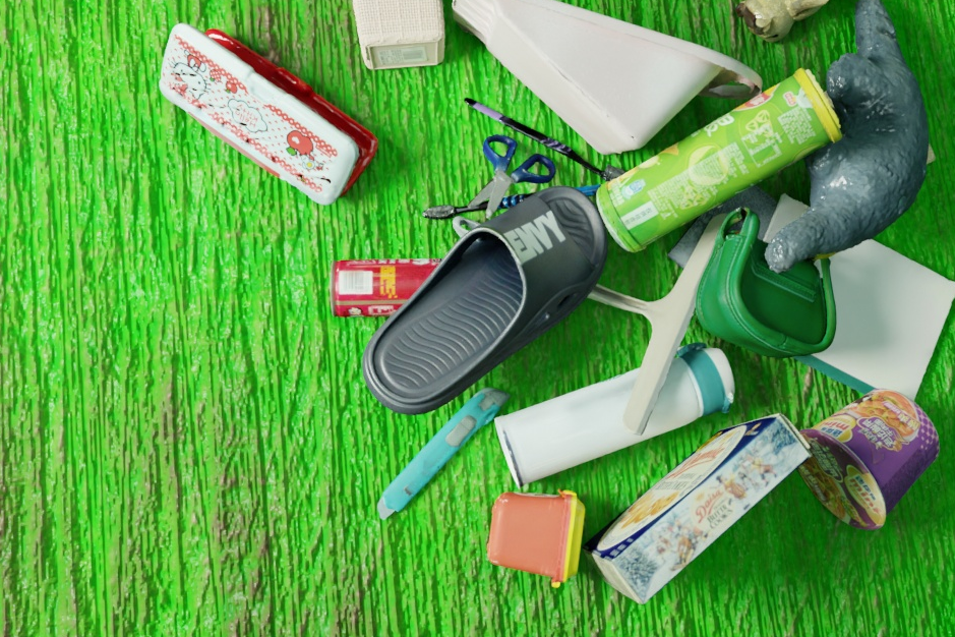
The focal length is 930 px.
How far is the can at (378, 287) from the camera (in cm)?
86.4
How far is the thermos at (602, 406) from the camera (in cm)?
86.7
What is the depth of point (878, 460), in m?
0.827
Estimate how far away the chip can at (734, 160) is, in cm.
83.5
